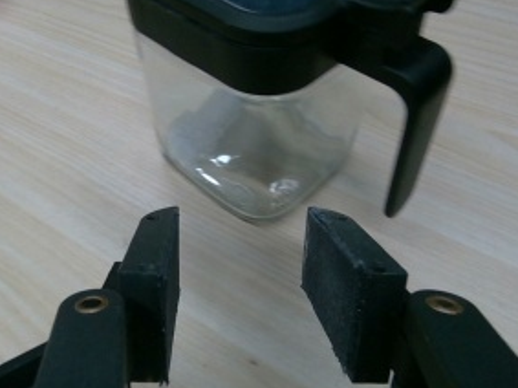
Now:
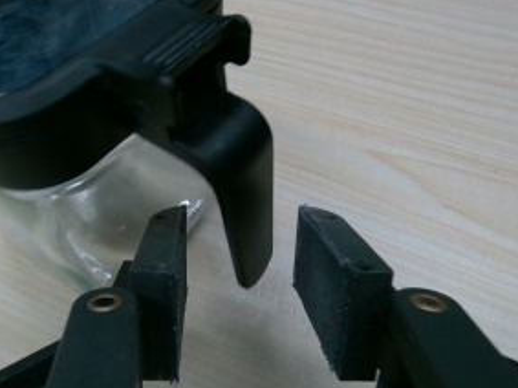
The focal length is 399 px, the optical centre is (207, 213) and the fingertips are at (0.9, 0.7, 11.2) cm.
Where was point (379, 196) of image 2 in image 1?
[499, 169]
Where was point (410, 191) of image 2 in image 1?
out of view
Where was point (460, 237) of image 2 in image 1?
out of view
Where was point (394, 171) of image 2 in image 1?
[514, 149]
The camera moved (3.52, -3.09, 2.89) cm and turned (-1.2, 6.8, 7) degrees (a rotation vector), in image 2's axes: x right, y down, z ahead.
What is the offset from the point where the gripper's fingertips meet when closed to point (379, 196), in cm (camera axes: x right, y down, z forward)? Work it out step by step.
Same point in image 1: (499, 169)
Lens distortion: small
Corrected for the turn = (499, 169) rotated by (1.2, -6.8, -7) degrees = (425, 134)
Parallax in y = 134 - 196 = -62 px
Pixels from centre = 134 - 213 = -79 px
Depth = (focal length · move down - pixels from centre · move ahead) / parallax = (399 · (-3.09) - (-79) · 2.89) / (-62) = (-1232.91 - (-228.31)) / (-62) = -1004.6 / (-62) = 16.2 cm
Right of the camera = (x - centre x) · depth / focal length = (379 - 207) · 16.2 / 399 = 7.0 cm
Down from the camera = (y - centre y) · depth / focal length = (196 - 213) · 16.2 / 399 = -0.7 cm
Offset = (right, down, depth) - fingertips = (7.0, -0.7, 16.2) - (0.9, 0.7, 11.2) = (6.1, -1.4, 5.0) cm
Between the fingers? no
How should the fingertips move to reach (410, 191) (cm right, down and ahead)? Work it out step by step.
Same point in image 1: out of view, so can't triangulate
Estimated depth ≈ 16.1 cm
Right of the camera = (x - centre x) · depth / focal length = (410 - 207) · 16.1 / 399 = 8.2 cm
Down from the camera = (y - centre y) · depth / focal length = (191 - 213) · 16.1 / 399 = -0.9 cm
Offset = (right, down, depth) - fingertips = (8.2, -0.9, 16.1) - (0.9, 0.7, 11.2) = (7.3, -1.6, 4.9) cm
Between the fingers? no
